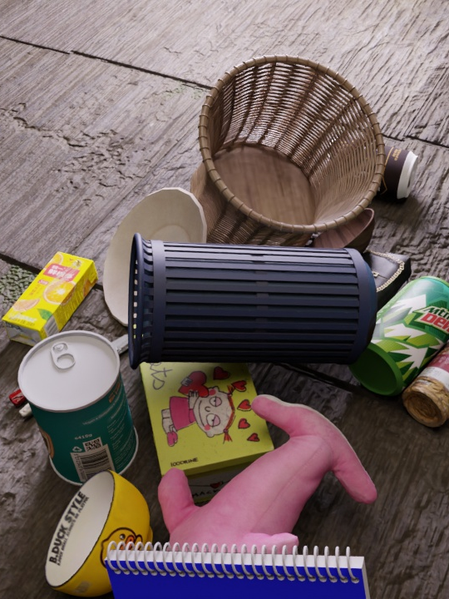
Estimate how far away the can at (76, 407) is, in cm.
80.5
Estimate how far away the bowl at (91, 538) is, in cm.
73.4
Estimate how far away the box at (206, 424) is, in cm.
85.5
